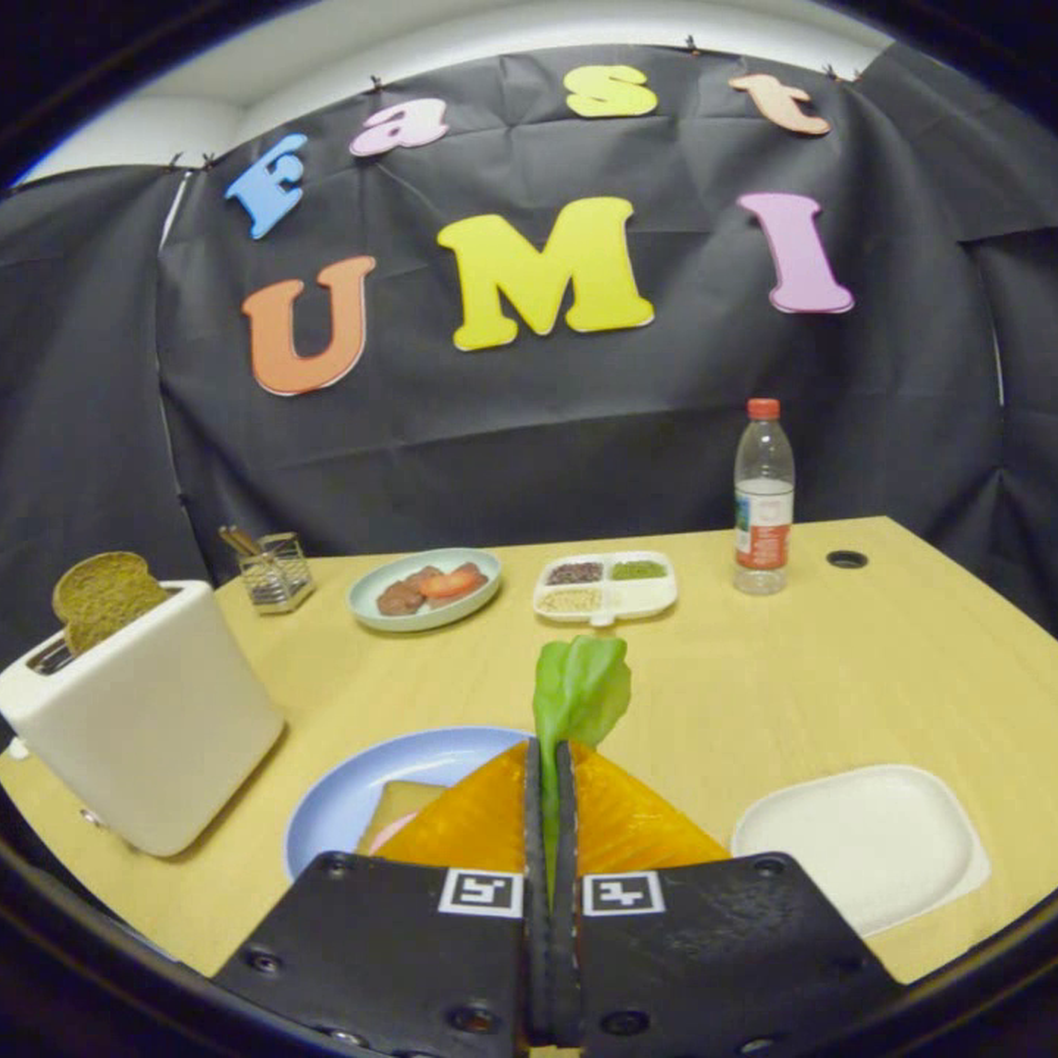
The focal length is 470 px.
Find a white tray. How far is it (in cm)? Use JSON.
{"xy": [645, 597], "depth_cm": 51.4}
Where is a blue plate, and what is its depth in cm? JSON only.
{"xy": [435, 754], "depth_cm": 29.3}
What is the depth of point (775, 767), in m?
0.261
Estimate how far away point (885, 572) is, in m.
0.492
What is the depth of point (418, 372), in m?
0.789
